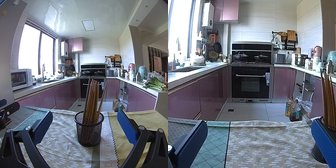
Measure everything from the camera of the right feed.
How about the oven at (x=251, y=83), does it exceed 6 feet across? (Y/N)
=> N
Between the oven at (x=251, y=83) and the patterned tablecloth at (x=264, y=159), how far is it, in feet? Round it.
=> 7
